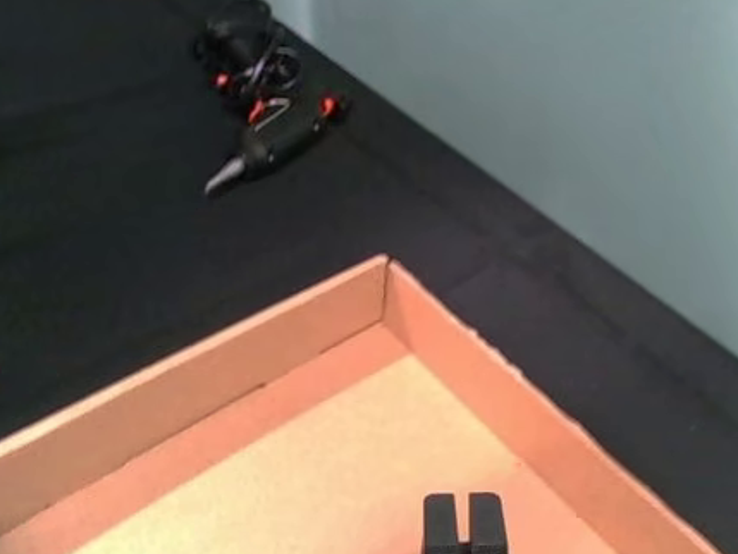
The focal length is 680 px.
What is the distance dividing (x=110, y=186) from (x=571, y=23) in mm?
481

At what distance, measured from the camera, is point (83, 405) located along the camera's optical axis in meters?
0.246

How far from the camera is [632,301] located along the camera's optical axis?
1.162 ft

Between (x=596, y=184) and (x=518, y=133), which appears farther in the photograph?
(x=518, y=133)

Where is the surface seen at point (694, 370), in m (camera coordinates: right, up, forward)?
(0.160, -0.046, 0.323)

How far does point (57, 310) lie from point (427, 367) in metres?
0.177

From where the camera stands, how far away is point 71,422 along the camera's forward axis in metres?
0.242

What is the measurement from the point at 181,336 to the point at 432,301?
0.120m

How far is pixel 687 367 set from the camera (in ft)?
1.064

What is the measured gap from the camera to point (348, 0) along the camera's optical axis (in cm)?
95.5

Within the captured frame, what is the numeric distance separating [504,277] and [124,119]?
265 mm

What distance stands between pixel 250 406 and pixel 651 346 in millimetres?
198

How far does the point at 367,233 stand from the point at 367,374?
10.1 centimetres

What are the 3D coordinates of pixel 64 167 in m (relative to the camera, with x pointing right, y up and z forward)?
(-0.178, 0.064, 0.406)

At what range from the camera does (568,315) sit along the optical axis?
1.133 ft

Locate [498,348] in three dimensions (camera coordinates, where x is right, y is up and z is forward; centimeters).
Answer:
(6.3, -3.5, 32.9)

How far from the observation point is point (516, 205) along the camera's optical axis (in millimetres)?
408

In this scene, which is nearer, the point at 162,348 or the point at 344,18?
the point at 162,348

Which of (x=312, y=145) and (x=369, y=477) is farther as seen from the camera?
(x=312, y=145)

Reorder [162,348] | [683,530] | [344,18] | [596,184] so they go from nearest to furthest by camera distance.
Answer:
[683,530] < [162,348] < [596,184] < [344,18]

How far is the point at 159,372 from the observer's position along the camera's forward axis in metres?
0.258

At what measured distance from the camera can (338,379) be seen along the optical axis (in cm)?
30.7

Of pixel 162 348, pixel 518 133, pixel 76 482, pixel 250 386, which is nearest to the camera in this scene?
pixel 76 482
